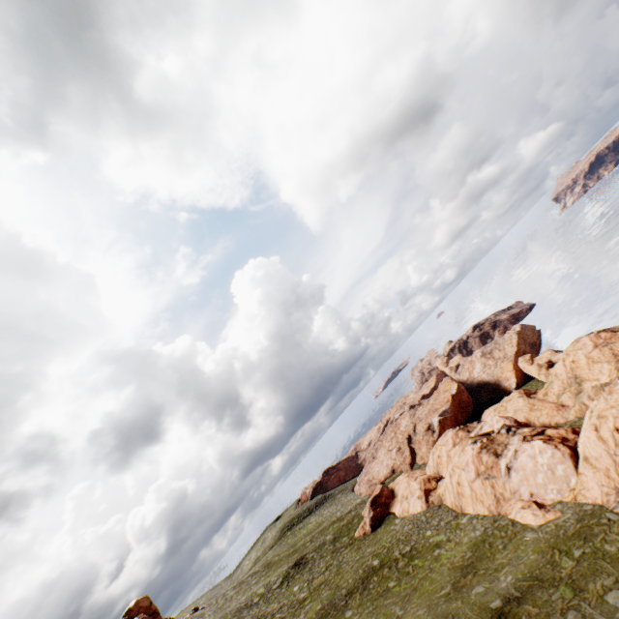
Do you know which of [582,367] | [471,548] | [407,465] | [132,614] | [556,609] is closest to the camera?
[556,609]

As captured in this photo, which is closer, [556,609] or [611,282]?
[556,609]

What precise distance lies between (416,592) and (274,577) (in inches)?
1301

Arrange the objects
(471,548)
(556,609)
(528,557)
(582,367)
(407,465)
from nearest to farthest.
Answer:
(556,609) < (528,557) < (471,548) < (582,367) < (407,465)

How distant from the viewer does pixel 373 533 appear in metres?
47.8

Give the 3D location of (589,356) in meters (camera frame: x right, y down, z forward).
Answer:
(41.53, 6.96, 45.91)

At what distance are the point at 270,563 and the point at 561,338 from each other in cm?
8447

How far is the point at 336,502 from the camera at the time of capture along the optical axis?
77.4 meters

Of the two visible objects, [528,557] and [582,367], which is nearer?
[528,557]

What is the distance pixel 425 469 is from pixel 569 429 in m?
30.9

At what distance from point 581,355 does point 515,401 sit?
13.0 metres

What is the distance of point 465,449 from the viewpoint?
37938 mm

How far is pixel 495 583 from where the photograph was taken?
21406mm

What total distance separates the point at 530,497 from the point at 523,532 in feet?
14.3

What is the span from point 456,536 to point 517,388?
52916 millimetres

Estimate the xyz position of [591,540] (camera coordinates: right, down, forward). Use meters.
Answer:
(18.53, 15.16, 20.34)

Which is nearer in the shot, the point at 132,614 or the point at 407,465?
the point at 132,614

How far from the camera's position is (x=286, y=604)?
39875 mm

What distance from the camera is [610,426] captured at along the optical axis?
81.3ft

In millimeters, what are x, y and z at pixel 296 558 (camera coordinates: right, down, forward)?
(-2328, 44409, 55188)

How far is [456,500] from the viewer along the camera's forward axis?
3738 centimetres

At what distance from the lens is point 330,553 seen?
4900 centimetres

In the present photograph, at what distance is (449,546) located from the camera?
31.0 m
